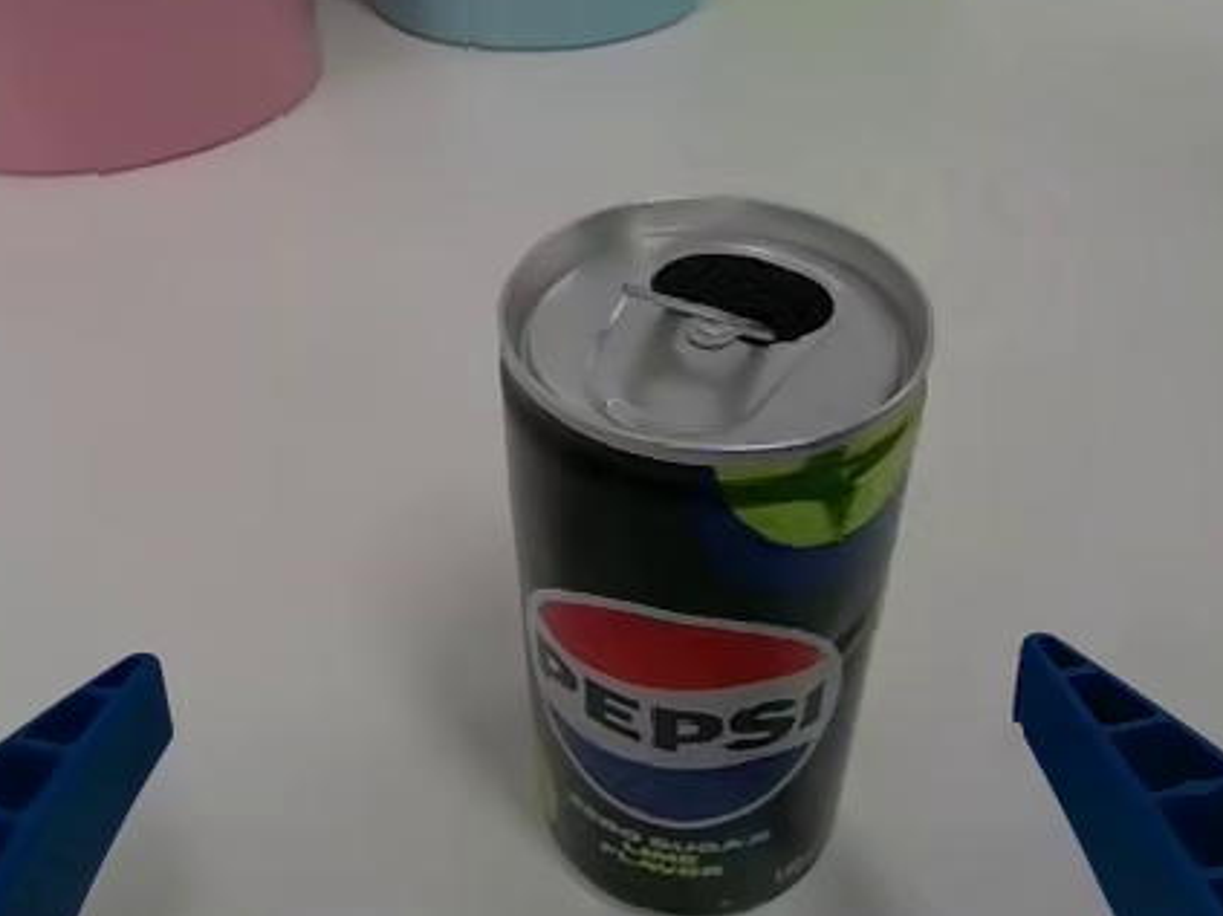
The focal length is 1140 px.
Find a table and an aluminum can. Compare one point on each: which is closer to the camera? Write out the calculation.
Table: pixel (1068, 212), depth: about 34.5 cm
Aluminum can: pixel (715, 541), depth: about 12.5 cm
Comparison: 12.5 < 34.5
Closer: aluminum can
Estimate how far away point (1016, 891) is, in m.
0.183
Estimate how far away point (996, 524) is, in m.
0.246
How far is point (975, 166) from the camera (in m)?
0.369
